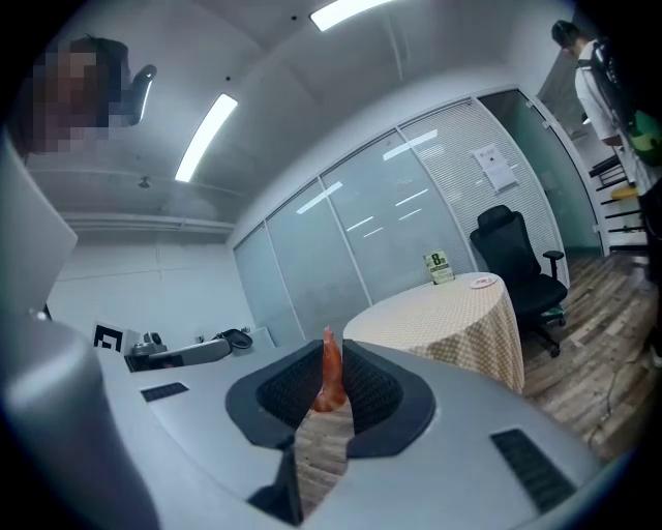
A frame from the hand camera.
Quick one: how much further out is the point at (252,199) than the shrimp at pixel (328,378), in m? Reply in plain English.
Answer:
Just about 2.26 m.
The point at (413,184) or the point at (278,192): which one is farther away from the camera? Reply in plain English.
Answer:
The point at (278,192) is further away.
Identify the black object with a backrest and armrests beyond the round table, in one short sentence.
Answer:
It is a black office chair.
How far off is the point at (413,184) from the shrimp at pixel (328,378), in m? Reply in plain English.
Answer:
About 1.72 m apart.
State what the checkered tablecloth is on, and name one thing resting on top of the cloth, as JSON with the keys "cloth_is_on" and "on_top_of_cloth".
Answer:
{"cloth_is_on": "round table", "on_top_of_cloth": "small sign with a number on it"}
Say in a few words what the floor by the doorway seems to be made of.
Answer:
Wood or wood-look planks
